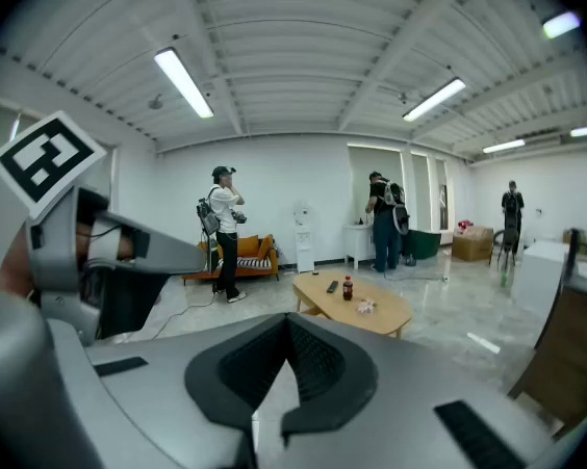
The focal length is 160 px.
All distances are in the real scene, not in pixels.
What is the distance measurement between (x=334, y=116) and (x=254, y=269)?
10.348 feet

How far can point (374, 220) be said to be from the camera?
2400 mm

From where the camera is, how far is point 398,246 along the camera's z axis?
2.368 m

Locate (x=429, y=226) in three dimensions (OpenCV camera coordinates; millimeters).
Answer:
(3675, -247, 3515)

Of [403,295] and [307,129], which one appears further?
[307,129]

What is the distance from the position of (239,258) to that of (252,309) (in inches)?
41.74

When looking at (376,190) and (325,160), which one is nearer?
(376,190)

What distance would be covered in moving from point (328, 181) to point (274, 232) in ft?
4.860

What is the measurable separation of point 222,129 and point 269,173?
4.298 ft

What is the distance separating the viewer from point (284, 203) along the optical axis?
298.8 cm

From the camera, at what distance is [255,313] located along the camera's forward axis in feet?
5.274

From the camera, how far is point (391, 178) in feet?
10.813

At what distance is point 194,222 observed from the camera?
2830 mm

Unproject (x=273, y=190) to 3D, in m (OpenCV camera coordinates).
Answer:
(-0.386, -0.839, 2.946)

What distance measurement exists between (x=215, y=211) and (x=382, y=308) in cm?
185.1

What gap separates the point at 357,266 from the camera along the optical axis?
2.729 meters

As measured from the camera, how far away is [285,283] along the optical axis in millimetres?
2406

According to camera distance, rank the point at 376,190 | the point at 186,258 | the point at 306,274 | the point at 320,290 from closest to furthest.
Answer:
1. the point at 186,258
2. the point at 320,290
3. the point at 306,274
4. the point at 376,190

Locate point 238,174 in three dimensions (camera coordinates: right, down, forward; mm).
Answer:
(-1050, -1172, 2853)

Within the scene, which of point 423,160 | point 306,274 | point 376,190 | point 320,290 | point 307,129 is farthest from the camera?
point 423,160

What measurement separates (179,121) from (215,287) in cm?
293.9

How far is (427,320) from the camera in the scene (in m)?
1.106

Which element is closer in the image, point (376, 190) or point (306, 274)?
point (306, 274)
